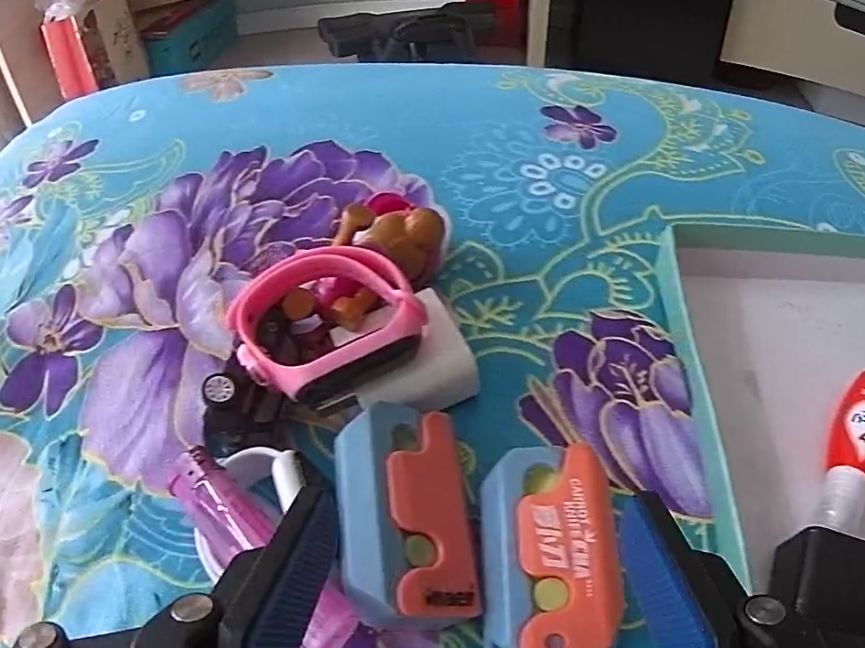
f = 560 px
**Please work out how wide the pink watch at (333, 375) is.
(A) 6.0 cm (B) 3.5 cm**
A

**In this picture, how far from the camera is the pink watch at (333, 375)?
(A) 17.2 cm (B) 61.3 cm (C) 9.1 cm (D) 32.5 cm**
A

